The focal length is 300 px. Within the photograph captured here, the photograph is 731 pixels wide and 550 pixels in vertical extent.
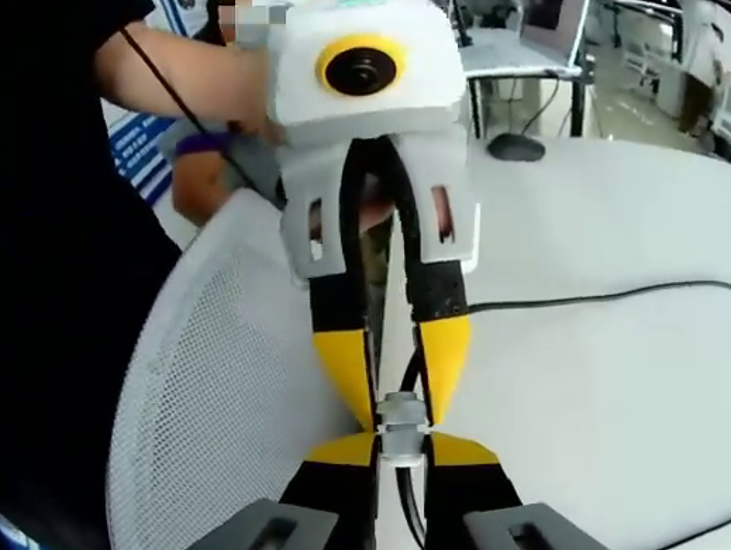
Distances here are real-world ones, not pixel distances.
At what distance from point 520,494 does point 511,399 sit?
0.275 ft

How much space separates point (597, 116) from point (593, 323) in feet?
9.934

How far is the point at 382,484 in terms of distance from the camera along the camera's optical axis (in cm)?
20.0

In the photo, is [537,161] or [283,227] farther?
[537,161]

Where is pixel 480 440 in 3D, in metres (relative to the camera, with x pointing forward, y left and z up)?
(0.202, -0.091, -0.134)

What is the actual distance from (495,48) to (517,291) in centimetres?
59.9

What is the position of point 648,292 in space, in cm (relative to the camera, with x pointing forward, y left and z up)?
(22.2, -31.6, -1.5)

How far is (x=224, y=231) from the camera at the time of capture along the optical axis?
10.10 inches

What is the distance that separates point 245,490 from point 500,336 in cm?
26.4

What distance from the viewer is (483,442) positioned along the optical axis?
0.658 ft

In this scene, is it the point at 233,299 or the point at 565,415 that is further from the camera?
the point at 233,299

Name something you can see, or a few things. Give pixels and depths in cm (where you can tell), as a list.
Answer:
- gland (403,423): 10.7 cm
- black cable (406,484)

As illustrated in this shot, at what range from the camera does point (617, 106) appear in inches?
78.79

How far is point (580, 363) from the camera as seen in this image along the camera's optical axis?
0.695 feet

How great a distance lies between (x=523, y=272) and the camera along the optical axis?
0.293 meters

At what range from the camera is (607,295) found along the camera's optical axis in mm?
240

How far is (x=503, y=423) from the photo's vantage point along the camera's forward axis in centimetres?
20.5

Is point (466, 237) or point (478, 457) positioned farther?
point (466, 237)
